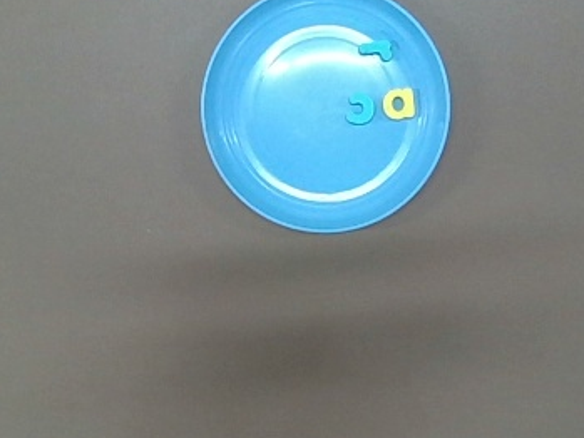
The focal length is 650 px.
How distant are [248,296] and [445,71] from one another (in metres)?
0.254

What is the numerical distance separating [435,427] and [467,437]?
31 mm

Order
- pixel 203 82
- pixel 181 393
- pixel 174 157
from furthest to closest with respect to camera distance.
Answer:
pixel 181 393 → pixel 174 157 → pixel 203 82

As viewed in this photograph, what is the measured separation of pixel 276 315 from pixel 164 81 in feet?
0.730

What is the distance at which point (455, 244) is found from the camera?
554mm

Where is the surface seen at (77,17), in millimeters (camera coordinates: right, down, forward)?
(-177, -166, 536)

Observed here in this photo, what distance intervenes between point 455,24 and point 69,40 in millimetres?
318

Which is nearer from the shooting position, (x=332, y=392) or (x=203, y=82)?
(x=203, y=82)

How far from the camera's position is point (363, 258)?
0.560 meters

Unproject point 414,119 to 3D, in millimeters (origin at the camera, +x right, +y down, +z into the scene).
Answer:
(100, -81, 529)

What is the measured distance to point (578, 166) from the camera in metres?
0.536

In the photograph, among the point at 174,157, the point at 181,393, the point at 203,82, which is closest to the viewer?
the point at 203,82

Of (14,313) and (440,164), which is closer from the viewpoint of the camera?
(440,164)

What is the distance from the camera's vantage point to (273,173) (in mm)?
545

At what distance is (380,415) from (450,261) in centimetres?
15.5

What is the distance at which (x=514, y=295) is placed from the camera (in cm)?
55.9

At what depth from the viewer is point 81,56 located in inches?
21.30

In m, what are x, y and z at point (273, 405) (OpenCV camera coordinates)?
(-0.017, 0.169, 0.588)

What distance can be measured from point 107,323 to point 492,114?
14.94 inches

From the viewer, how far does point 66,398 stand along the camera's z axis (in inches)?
23.52

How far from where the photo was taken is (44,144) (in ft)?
1.824

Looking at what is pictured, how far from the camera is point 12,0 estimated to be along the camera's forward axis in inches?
21.09

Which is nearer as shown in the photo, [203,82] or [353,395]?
[203,82]
